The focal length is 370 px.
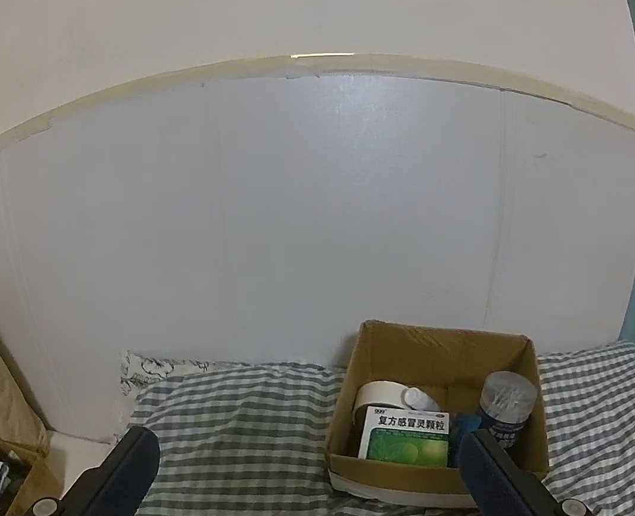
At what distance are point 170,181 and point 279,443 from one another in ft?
1.193

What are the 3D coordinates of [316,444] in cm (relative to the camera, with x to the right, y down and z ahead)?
(0.0, 21.5, 38.5)

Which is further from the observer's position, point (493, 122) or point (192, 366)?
point (192, 366)

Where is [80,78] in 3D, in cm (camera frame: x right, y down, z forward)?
(-33.7, -28.4, 40.6)

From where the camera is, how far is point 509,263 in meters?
0.492

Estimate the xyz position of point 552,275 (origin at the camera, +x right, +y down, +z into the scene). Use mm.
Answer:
(375, 11, 496)

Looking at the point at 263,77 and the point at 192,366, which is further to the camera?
the point at 192,366

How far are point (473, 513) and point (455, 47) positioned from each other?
1.889 ft

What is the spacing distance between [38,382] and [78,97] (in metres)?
0.552

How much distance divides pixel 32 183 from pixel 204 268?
0.336 metres

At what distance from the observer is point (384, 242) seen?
0.486 meters

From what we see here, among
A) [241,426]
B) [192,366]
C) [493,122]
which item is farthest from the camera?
[192,366]

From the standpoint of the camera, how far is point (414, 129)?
0.444 metres

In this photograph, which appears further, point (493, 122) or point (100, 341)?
point (100, 341)

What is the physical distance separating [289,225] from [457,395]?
1.051 feet

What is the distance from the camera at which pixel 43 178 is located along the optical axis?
1.462 feet

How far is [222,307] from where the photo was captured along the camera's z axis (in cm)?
51.1

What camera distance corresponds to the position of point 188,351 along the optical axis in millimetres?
531

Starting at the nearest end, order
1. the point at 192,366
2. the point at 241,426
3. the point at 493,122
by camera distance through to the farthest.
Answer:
the point at 241,426 → the point at 493,122 → the point at 192,366

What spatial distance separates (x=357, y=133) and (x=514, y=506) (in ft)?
1.445

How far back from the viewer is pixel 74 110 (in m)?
0.420

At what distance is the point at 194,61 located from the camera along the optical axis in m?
0.413

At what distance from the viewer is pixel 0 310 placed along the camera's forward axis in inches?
20.00
